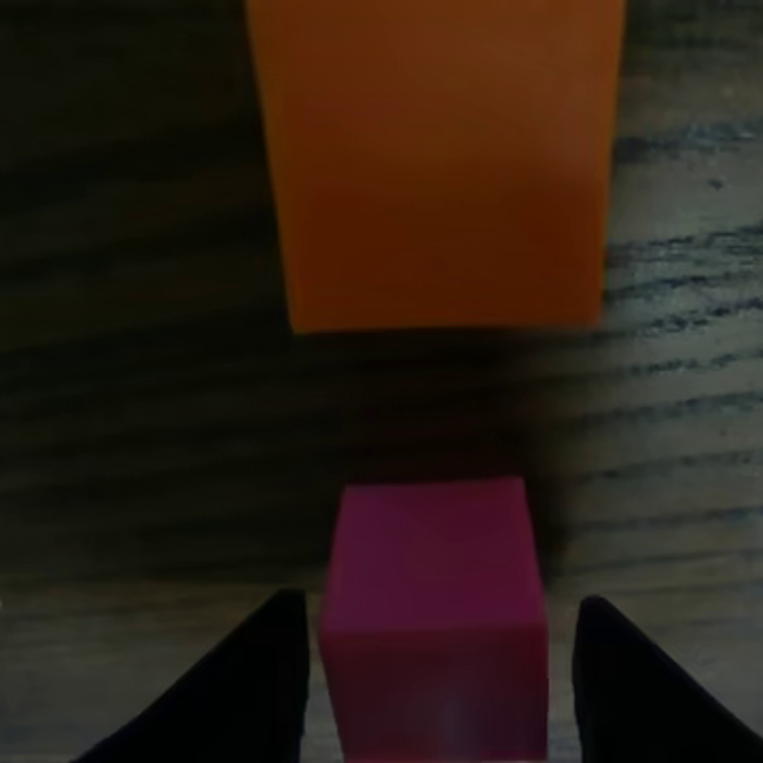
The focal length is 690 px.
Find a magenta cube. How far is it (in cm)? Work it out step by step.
Pixel: (431, 605)
Opposite edges: (321, 619), (545, 619)
Apparent span = 545 - 321 = 224 px
Physical span ≈ 2.5 cm
Distance = focal length × physical span / apparent span = 690 × 2.5 / 224 = 7.7 cm
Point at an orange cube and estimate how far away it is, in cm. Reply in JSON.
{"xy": [433, 160], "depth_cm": 4.9}
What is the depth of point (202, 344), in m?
0.088
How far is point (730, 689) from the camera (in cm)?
11.8
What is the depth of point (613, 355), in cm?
8.8
